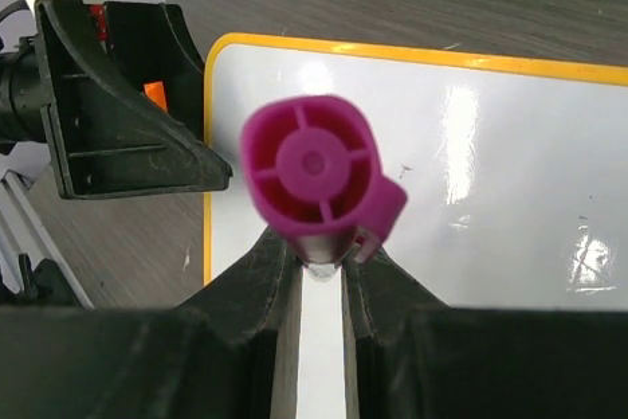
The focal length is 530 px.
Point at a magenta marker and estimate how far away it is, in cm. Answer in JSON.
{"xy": [320, 188], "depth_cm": 7.1}
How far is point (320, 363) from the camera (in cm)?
26.7
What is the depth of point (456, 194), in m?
0.199
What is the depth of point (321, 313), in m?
0.259
